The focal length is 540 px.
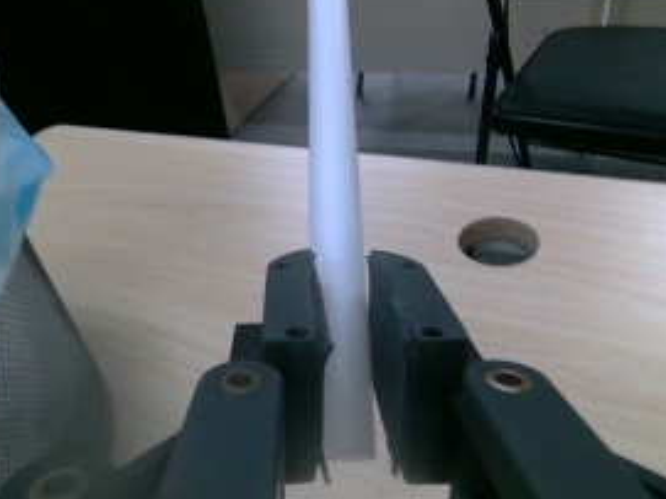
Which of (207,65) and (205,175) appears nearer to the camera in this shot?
(205,175)

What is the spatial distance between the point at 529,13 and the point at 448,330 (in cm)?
149.4

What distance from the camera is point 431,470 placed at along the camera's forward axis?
0.080m

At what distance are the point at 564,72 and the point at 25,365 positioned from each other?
105.8cm

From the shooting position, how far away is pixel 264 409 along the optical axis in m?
0.065

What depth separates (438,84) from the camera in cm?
207.1

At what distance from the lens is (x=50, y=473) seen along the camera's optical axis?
5.6cm

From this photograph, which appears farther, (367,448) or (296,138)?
(296,138)

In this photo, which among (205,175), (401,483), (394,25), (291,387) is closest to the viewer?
(291,387)

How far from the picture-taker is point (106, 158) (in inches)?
21.60

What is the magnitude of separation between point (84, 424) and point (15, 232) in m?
0.158

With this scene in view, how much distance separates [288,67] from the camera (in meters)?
1.764

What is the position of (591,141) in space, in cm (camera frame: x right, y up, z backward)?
(43.4, 18.2, -93.8)

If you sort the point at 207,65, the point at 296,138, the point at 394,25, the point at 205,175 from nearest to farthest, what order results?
1. the point at 205,175
2. the point at 207,65
3. the point at 394,25
4. the point at 296,138

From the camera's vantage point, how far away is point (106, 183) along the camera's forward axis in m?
0.508

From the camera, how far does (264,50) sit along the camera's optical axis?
175.7 centimetres

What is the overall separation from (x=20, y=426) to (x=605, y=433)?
0.267 metres

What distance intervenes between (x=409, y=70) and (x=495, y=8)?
27.87 inches

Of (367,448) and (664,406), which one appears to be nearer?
(367,448)

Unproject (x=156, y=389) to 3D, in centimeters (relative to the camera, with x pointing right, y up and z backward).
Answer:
(-10.4, -8.2, -30.3)

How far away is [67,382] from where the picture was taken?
0.889ft

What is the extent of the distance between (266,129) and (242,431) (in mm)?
2047

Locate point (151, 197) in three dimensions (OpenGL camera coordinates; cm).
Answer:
(-16.5, 4.7, -47.3)
